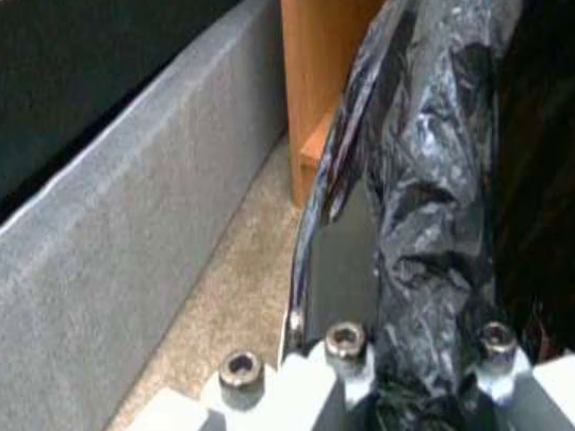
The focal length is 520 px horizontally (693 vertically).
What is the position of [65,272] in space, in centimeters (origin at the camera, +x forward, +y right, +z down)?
(46.0, -18.5, 3.7)

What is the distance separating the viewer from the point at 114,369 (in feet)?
1.745

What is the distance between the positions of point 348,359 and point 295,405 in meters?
0.017

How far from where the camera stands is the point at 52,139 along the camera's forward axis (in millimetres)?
479

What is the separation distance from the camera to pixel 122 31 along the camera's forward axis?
52.9 cm

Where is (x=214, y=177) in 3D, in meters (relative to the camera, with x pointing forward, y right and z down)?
(0.654, -0.086, -0.035)

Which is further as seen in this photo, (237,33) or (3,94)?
(237,33)

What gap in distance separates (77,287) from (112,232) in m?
0.050

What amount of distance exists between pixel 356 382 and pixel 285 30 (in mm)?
561

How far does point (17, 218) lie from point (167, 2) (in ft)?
0.778

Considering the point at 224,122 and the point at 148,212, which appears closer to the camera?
the point at 148,212

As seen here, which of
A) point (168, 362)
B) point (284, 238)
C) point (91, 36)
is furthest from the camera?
point (284, 238)

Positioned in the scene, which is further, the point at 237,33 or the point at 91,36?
the point at 237,33

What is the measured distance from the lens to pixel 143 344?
22.22 inches

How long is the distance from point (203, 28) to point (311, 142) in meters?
0.177

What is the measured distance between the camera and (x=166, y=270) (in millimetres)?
585

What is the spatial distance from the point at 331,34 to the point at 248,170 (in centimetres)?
18.1

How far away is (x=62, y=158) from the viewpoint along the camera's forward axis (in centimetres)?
49.8

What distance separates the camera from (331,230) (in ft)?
0.397

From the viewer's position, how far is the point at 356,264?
0.369ft

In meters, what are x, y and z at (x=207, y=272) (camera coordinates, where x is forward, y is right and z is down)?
(0.668, -0.098, 0.054)

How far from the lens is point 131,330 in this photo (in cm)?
54.6

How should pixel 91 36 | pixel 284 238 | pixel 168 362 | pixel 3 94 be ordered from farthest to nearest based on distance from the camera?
1. pixel 284 238
2. pixel 168 362
3. pixel 91 36
4. pixel 3 94
